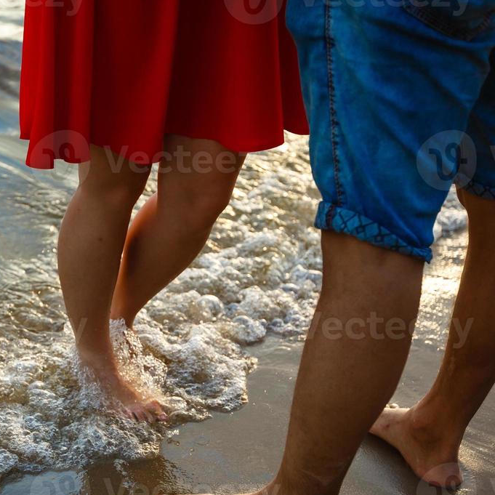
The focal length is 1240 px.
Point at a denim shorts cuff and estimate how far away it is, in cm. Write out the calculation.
Pixel: (365, 230)
Edge pixels: (318, 210), (432, 257)
Apparent size = √((432 - 318)² + (257 - 210)²) = 123 px
Actual size ≈ 17.0 cm
Distance from the camera = focal length · actual size / apparent size = 1240 · 17.0 / 123 = 171.4 cm
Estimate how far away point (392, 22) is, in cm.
157.8
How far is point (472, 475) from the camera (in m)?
2.265
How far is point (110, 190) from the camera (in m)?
2.267
